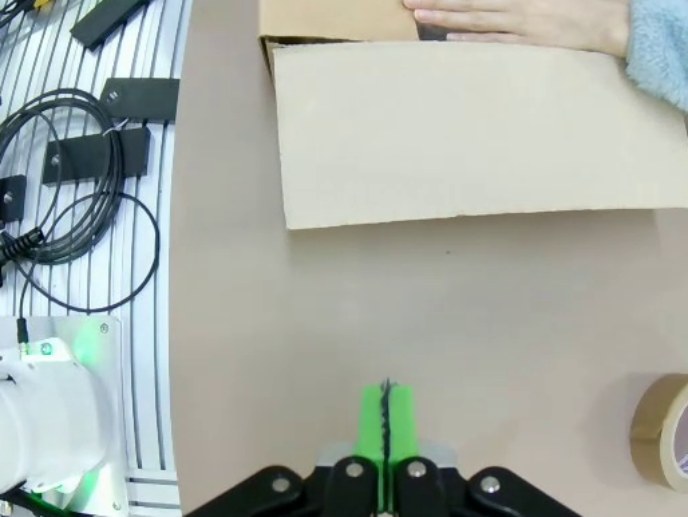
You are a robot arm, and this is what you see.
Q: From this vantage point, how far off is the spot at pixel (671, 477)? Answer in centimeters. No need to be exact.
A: It's roughly 31 centimeters from the lens.
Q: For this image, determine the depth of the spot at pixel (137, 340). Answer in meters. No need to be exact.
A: Its depth is about 0.51 meters.
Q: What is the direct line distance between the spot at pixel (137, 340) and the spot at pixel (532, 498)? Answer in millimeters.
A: Straight line: 509 millimeters.
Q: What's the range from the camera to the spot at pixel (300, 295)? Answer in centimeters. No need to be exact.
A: The depth is 38 centimeters.
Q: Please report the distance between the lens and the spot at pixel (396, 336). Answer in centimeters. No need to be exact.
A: Depth: 38 centimeters.
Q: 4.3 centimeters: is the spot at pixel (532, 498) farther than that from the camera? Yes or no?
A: Yes.
